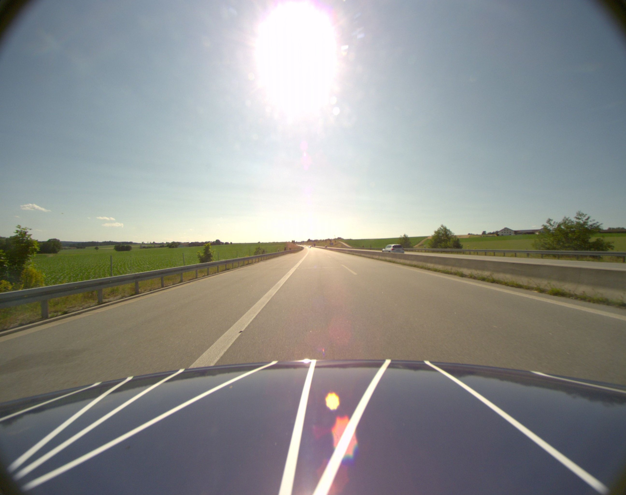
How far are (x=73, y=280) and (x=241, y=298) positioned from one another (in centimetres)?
4886

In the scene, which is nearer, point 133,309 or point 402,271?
point 133,309

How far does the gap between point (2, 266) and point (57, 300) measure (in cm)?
675

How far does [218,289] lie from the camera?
9.02 meters

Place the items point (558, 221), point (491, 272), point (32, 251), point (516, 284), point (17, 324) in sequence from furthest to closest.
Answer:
point (558, 221) > point (32, 251) > point (491, 272) > point (516, 284) > point (17, 324)

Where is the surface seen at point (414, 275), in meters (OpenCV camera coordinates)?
(5.11, 1.33, 11.26)

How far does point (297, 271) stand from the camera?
15009 mm

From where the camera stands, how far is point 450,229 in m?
42.4

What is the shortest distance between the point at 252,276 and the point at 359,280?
6.35 metres

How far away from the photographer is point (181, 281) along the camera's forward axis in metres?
10.4

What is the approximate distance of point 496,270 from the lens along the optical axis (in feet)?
27.4

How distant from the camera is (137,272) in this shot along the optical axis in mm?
45761

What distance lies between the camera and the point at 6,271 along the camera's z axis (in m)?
8.64

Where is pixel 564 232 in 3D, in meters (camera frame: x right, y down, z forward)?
(25.64, -1.76, 22.57)

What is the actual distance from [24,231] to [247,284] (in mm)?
9871

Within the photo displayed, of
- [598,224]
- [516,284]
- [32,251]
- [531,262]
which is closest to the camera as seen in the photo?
[516,284]

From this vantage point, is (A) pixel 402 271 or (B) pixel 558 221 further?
(B) pixel 558 221

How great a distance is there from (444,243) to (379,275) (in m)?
36.6

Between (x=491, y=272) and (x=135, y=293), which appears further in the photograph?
(x=491, y=272)

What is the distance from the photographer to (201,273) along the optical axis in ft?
46.7

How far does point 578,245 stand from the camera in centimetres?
2118

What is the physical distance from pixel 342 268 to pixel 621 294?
38.6 ft

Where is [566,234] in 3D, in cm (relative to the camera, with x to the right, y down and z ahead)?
(2529, -153, 2200)
